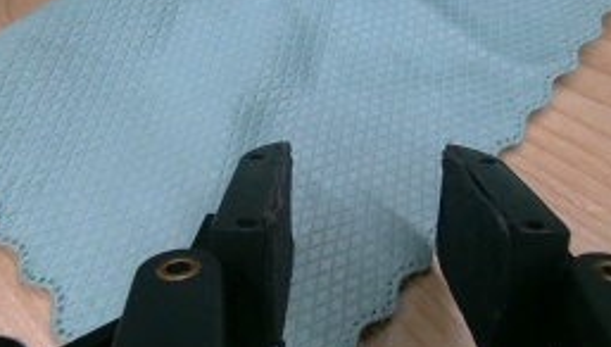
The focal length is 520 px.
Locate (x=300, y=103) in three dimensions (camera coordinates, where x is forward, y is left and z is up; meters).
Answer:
(0.136, 0.001, 0.018)

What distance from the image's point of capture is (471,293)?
8.1 centimetres

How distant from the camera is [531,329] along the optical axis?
0.072 meters

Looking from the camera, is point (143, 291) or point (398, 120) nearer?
point (143, 291)

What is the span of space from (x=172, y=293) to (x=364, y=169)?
0.234ft

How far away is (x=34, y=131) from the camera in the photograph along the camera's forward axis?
5.24 inches

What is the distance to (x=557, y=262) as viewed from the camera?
6.8 centimetres

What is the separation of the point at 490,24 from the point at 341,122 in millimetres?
57

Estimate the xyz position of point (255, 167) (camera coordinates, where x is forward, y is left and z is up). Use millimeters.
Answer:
(87, 8, 1)

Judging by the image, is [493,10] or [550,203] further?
[493,10]

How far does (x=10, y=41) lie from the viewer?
0.478ft

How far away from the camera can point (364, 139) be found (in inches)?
5.13

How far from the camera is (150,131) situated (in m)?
0.133

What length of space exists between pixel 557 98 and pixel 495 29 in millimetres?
28

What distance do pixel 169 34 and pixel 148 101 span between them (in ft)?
0.079

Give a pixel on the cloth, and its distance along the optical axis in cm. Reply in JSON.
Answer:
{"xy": [298, 53], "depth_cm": 14.5}

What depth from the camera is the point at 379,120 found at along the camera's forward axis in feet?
0.437

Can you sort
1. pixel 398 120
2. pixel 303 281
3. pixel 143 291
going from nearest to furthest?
1. pixel 143 291
2. pixel 303 281
3. pixel 398 120
